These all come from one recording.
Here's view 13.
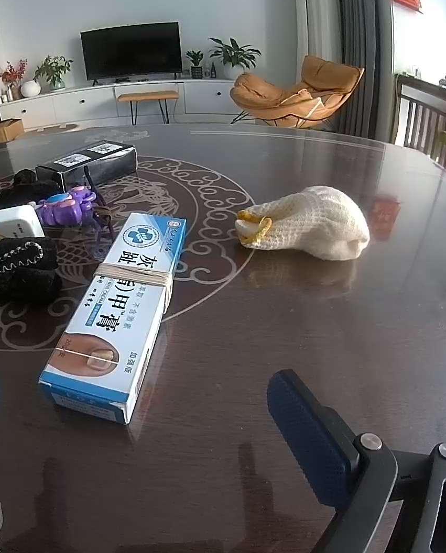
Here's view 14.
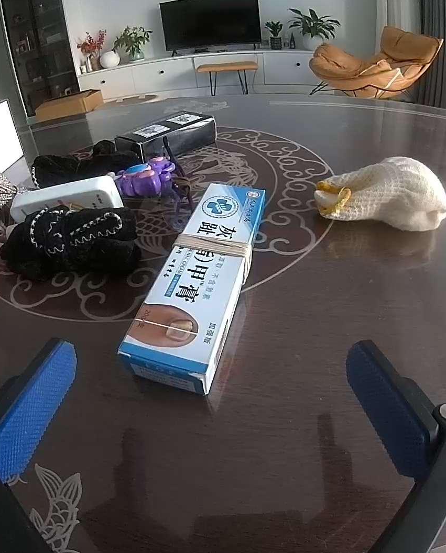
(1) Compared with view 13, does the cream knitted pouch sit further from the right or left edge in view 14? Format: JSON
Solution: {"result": "left"}
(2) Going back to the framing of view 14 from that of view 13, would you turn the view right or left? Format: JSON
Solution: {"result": "left"}
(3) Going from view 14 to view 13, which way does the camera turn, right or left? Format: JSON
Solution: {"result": "right"}
